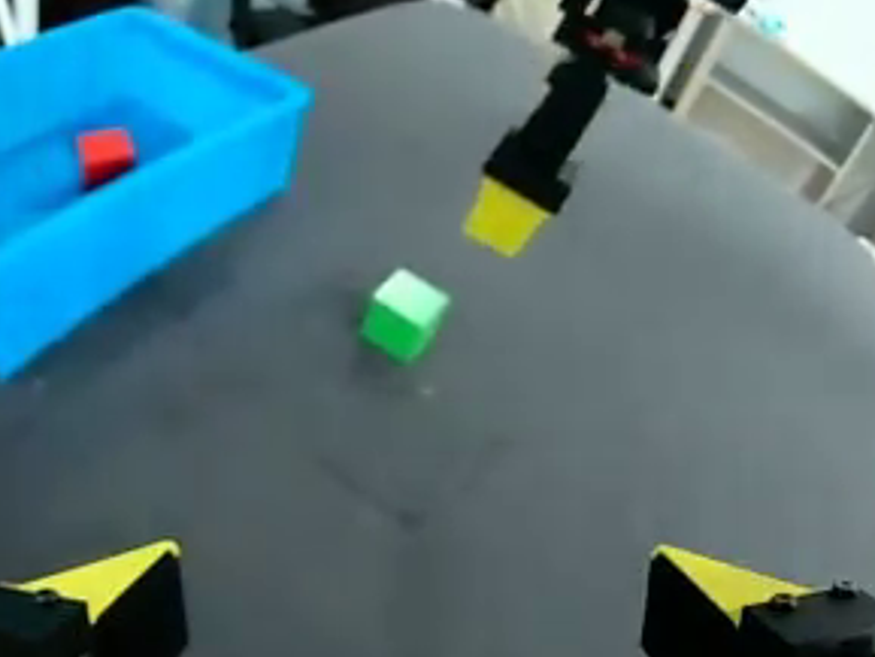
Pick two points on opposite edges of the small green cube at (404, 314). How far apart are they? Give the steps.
Real size ≈ 4.1 cm
Edges: (386, 352), (422, 279)
Size in pixels = sqrt((422 - 386)^2 + (352 - 279)^2) = 81 px
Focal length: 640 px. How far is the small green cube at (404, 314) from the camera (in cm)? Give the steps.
Depth = focal length * real size / size in pixels = 640 * 4.1 / 81 = 32.4 cm
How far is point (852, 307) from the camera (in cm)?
55.7
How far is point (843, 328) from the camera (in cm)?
51.8
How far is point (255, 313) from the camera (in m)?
0.320
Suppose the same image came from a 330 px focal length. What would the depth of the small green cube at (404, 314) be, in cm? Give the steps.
Depth = focal length * real size / size in pixels = 330 * 4.1 / 81 = 16.7 cm
